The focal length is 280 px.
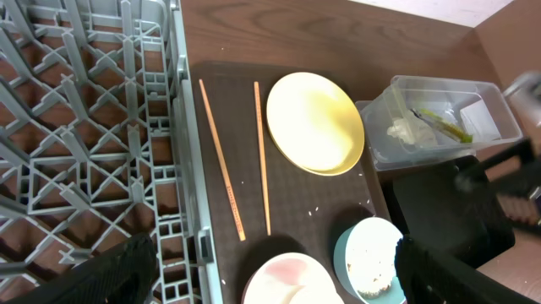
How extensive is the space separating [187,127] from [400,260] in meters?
0.24

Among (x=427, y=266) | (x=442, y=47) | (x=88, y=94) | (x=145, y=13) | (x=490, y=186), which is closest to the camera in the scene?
(x=427, y=266)

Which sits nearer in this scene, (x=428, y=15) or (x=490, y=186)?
(x=490, y=186)

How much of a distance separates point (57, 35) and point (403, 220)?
1.830 feet

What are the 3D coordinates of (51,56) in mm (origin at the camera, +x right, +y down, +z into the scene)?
(-265, -116, 326)

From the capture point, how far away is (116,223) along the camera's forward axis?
0.974 feet

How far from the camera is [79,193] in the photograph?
0.26 meters

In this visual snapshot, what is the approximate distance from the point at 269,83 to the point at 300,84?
0.06 m

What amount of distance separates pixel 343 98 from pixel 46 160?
43.4 centimetres

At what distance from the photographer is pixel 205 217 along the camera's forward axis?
0.25 m

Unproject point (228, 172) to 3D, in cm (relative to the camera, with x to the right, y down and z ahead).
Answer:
(-6.1, 2.8, 38.0)

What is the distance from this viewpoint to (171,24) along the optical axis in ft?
1.11

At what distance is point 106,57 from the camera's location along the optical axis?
345 mm

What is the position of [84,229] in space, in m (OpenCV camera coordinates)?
(-0.199, 0.082, 0.289)

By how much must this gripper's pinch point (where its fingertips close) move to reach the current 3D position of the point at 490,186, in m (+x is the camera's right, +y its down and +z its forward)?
(0.180, -0.006, 0.128)

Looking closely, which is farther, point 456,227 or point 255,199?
point 456,227

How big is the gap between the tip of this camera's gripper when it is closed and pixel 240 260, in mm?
275

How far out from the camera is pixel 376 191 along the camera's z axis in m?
0.47

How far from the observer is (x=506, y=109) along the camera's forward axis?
56.1 centimetres

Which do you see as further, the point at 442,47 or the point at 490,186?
the point at 442,47

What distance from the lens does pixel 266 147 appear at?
41.8 cm

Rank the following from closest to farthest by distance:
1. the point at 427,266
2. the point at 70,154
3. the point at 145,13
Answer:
the point at 427,266
the point at 70,154
the point at 145,13

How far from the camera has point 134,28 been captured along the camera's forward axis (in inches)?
15.03

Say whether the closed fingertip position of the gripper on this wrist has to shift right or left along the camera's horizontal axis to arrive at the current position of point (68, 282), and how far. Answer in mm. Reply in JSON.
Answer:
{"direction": "left", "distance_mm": 44}

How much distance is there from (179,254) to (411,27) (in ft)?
2.52

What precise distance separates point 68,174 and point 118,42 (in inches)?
7.58

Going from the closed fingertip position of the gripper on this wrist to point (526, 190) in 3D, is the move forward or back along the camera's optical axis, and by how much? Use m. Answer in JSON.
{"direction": "forward", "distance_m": 0.112}
